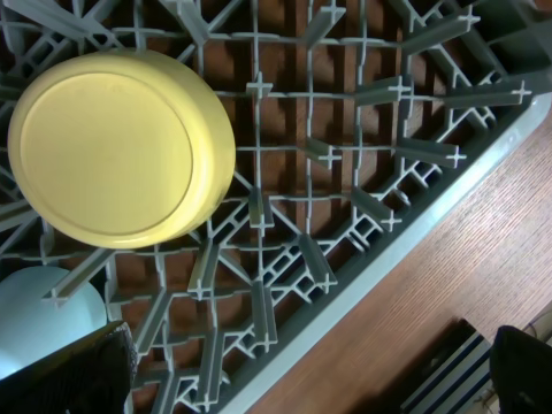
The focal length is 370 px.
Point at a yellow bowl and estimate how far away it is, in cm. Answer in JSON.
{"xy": [121, 142], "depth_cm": 18.7}
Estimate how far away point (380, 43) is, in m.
0.274
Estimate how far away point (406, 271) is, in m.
0.335
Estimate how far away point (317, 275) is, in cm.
25.2
